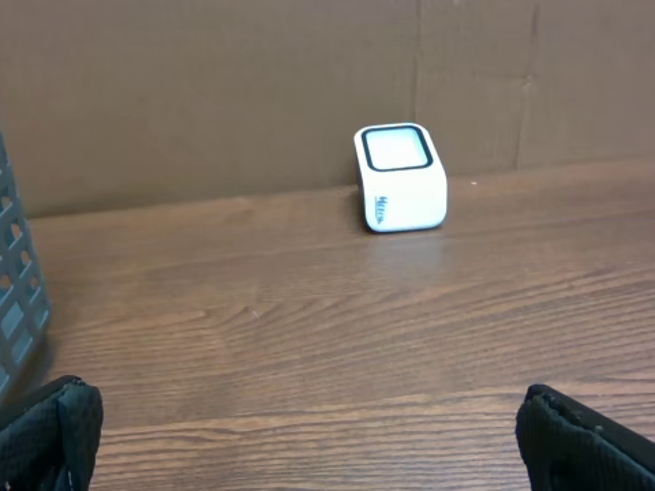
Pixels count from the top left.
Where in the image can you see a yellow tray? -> I don't see a yellow tray.
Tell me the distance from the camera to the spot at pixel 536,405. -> Estimated at 9.1 cm.
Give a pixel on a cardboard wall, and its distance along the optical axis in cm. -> 274,82, 56.7 cm
